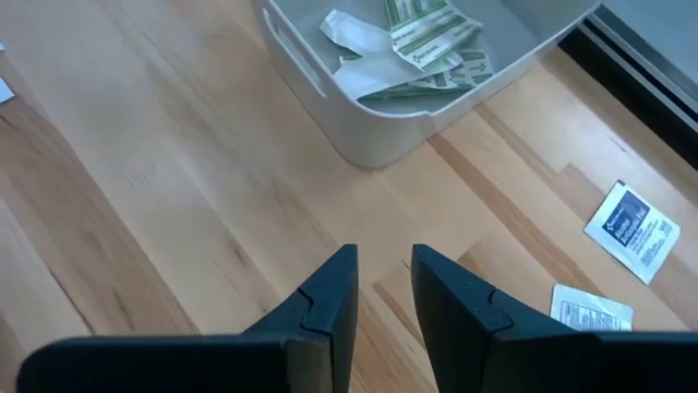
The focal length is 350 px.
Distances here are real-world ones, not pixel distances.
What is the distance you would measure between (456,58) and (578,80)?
10.7cm

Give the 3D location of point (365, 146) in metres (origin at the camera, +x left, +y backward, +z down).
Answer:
(-0.005, -0.191, -0.026)

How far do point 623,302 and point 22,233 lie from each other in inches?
14.13

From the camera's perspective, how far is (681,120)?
0.787 feet

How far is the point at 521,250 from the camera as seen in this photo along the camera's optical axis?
222 mm

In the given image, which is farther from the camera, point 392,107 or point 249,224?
point 392,107

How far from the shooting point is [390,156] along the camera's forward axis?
211 mm

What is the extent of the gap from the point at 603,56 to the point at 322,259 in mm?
245

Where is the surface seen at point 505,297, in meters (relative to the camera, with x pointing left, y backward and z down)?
(-0.029, -0.069, 0.020)

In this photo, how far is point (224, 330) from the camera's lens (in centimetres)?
19.2

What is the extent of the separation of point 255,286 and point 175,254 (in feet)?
0.165

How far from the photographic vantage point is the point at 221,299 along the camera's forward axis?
197 millimetres

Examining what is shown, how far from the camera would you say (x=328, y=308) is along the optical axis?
0.066 m

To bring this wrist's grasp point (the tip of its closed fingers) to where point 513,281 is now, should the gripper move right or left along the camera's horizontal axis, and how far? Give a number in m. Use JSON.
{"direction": "right", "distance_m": 0.085}

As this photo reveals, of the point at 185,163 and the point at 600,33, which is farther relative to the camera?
the point at 600,33

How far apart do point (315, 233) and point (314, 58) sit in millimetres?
102

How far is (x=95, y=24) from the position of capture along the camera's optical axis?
241 mm

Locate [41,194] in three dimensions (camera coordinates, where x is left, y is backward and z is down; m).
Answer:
(0.185, -0.204, -0.001)

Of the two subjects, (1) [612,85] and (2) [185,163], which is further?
(1) [612,85]

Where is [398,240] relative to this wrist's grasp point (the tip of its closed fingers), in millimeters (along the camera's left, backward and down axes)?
(-15, -107, 9)

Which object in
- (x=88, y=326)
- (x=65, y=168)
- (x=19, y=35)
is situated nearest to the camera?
(x=88, y=326)

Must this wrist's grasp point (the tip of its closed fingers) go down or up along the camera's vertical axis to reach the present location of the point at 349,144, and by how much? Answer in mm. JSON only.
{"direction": "up", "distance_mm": 47}

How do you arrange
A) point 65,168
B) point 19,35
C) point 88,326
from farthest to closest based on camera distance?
1. point 19,35
2. point 65,168
3. point 88,326

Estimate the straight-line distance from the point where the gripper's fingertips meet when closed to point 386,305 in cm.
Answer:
10.5

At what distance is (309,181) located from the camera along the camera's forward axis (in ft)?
0.729

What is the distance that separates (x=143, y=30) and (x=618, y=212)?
1.146 ft

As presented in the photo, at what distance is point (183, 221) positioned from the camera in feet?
0.681
